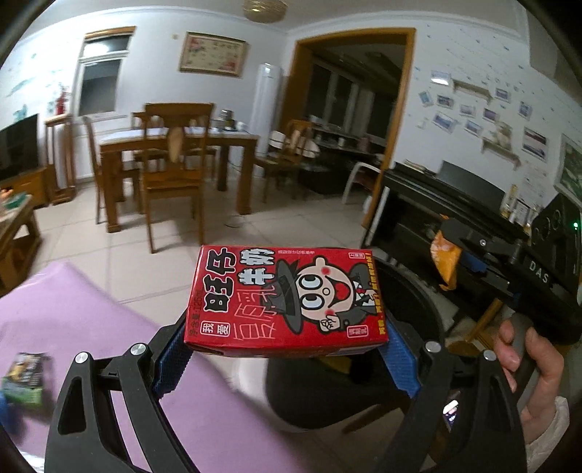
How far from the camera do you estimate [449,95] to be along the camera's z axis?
129.3 centimetres

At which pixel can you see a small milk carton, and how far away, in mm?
[286,299], 93 mm

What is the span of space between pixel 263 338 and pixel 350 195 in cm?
371.5

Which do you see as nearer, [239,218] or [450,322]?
[450,322]

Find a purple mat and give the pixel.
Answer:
[73,320]

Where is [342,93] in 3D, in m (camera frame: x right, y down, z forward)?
(1.238, -3.284, 4.004)

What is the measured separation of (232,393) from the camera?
16.1 cm

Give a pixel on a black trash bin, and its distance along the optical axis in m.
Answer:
[415,291], 0.355 m

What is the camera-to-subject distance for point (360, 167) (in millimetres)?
2973

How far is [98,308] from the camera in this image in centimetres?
19.0

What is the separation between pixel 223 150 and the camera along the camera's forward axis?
8.181 feet

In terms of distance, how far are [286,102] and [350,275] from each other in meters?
3.970

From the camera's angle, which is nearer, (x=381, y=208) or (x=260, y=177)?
(x=381, y=208)

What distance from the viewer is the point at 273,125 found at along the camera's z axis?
10.812ft

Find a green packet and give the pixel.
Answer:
(26, 374)

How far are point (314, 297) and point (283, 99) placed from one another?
3951 millimetres

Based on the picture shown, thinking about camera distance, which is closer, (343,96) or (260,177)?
(260,177)

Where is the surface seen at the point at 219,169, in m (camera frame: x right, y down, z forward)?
(-0.830, -0.930, 2.615)

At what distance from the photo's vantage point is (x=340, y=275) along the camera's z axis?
102 mm

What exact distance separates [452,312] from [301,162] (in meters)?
2.350

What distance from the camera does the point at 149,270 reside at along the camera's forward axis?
1282 mm
